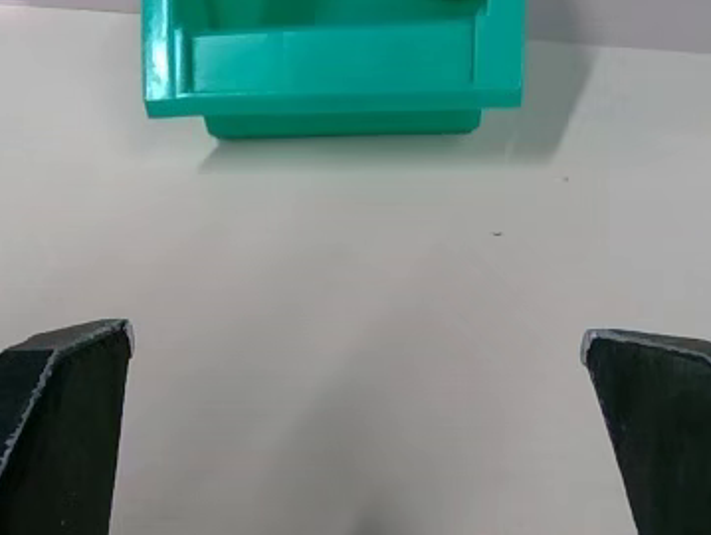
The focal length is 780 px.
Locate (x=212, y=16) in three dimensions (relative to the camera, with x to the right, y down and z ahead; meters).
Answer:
(-0.053, -0.093, 0.295)

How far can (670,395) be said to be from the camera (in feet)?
0.27

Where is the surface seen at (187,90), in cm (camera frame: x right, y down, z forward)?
(-5.4, -5.6, 25.1)

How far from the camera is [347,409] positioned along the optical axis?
18.3 cm

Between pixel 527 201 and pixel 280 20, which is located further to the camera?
pixel 280 20

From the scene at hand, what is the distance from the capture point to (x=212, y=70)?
9.77 inches

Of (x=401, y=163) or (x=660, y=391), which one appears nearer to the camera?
(x=660, y=391)

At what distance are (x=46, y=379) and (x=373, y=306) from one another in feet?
0.48

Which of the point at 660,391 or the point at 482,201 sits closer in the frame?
the point at 660,391

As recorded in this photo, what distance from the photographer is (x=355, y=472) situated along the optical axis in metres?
0.17

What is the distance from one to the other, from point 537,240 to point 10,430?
18.5 centimetres

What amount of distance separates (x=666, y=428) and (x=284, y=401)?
0.376 ft

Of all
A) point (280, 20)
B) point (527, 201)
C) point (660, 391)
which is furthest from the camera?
point (280, 20)

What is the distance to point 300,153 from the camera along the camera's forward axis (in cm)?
27.2

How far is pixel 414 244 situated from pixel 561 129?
7.5 cm

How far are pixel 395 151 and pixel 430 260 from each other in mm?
57

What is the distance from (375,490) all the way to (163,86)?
154 mm

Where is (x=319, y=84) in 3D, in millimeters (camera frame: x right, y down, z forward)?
(-11, -55, 241)

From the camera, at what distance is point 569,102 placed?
0.922ft

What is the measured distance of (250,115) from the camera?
0.27 m

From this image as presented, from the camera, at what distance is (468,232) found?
0.23m

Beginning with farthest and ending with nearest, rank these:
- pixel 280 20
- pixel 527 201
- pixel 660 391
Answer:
pixel 280 20 → pixel 527 201 → pixel 660 391

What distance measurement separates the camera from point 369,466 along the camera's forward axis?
170mm
